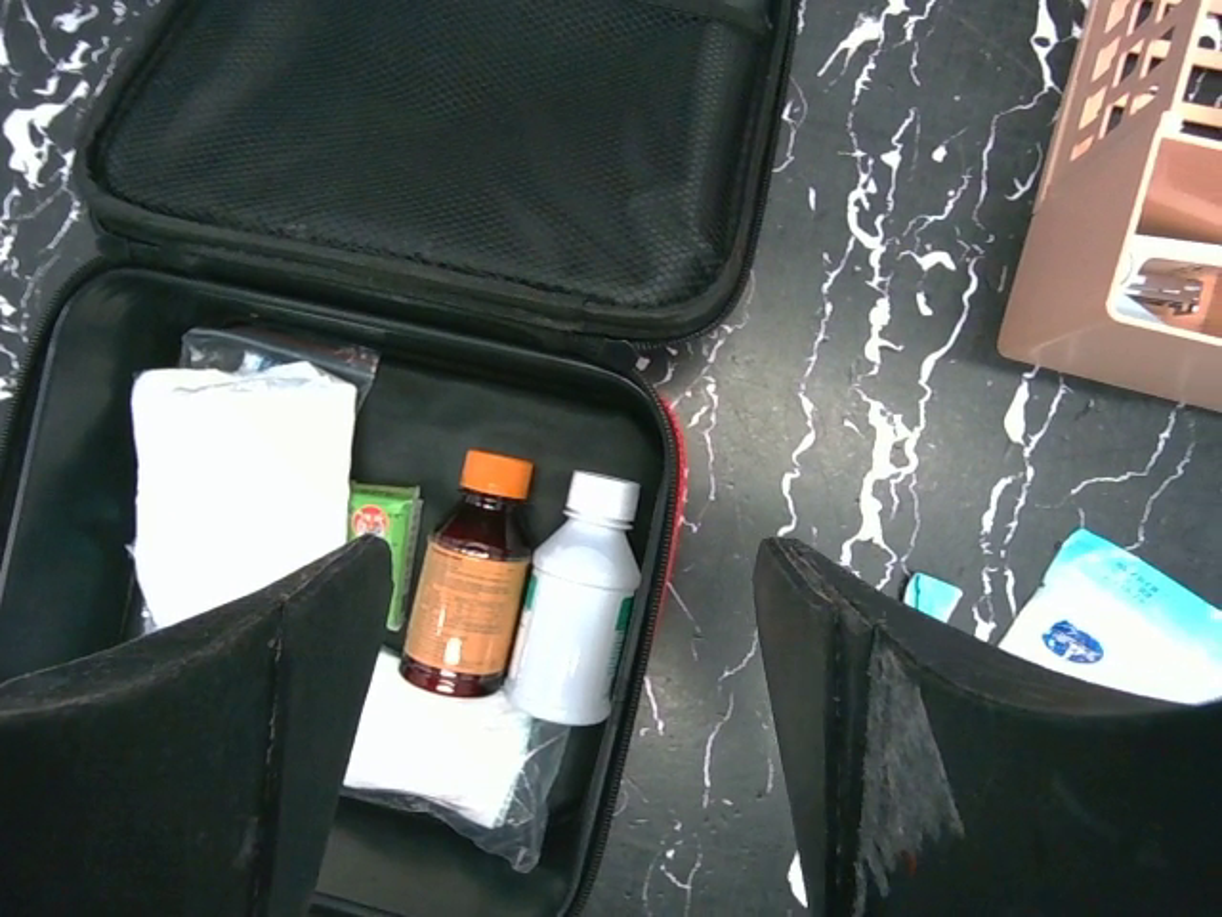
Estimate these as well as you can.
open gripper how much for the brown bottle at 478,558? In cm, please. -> 4.2 cm
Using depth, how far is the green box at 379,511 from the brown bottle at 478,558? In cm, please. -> 5.5 cm
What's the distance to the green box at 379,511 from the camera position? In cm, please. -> 32.6 cm
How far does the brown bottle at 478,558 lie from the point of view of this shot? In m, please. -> 0.303 m
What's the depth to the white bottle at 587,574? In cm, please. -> 30.0 cm
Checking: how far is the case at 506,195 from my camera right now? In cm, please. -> 27.1 cm
